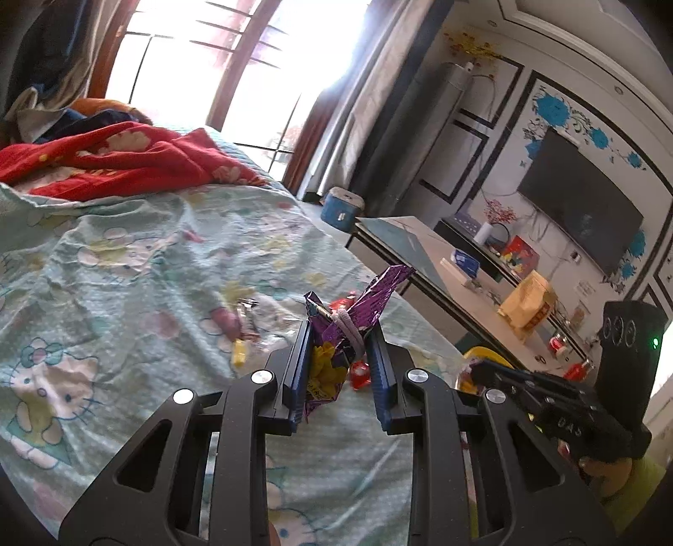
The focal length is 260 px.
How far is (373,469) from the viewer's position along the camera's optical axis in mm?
166

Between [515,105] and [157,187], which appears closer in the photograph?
[157,187]

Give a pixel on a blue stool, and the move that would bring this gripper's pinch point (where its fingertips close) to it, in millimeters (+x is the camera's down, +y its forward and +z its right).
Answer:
(341, 208), offset (-476, 1767, 40)

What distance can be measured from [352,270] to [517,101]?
2686 millimetres

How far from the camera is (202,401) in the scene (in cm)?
6.6

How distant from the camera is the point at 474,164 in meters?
2.12

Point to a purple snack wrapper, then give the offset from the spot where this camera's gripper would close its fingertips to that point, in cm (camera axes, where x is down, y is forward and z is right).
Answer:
(357, 311), offset (-1.6, -2.0, 0.9)

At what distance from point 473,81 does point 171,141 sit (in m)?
2.80

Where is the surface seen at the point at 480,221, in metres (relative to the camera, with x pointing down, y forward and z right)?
(-0.442, 2.159, 1.358)

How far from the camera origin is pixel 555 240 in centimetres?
172.0

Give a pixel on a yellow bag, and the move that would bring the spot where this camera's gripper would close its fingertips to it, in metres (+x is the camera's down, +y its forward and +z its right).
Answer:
(525, 303), offset (0.108, 0.708, 0.765)

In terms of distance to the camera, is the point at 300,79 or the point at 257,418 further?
the point at 300,79

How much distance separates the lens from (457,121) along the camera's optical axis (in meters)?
2.10

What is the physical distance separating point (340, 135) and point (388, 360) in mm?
2049

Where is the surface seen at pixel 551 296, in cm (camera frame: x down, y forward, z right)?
(11.4, 76.6, 85.8)

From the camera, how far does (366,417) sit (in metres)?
0.21

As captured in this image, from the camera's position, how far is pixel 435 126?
6.503 feet

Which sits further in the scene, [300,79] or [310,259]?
[300,79]

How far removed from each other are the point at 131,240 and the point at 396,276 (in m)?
0.30

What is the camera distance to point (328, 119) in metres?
1.84
